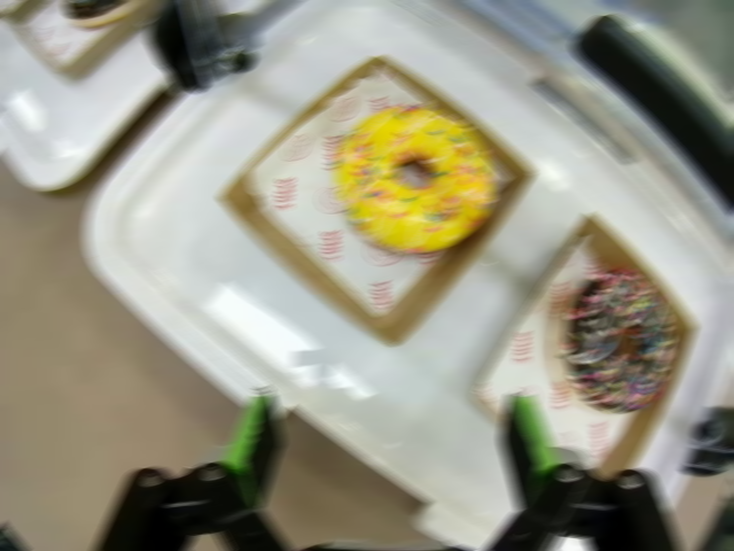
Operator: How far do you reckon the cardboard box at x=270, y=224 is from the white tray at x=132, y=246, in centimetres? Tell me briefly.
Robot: That's roughly 9.0 cm.
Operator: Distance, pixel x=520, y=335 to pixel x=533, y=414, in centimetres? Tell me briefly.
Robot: About 14.3 cm apart.
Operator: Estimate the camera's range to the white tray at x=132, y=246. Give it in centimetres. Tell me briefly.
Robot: Depth: 23.1 cm.
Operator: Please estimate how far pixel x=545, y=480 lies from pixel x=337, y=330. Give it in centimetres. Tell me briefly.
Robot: Estimated: 16.8 cm.
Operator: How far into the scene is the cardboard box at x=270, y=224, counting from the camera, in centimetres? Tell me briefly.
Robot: Around 24.9 cm.
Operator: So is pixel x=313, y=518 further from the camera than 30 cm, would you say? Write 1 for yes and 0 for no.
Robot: 0
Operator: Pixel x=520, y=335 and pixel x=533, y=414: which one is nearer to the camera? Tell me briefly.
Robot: That would be pixel x=533, y=414.
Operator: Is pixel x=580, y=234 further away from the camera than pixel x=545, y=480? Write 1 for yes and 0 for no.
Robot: 1
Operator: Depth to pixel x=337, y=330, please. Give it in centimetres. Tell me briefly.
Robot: It's 24.5 cm away.
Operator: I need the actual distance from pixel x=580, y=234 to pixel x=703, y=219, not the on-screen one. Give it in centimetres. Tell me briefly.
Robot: Around 15.0 cm.
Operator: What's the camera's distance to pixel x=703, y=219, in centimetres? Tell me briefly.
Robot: It's about 27.2 cm away.
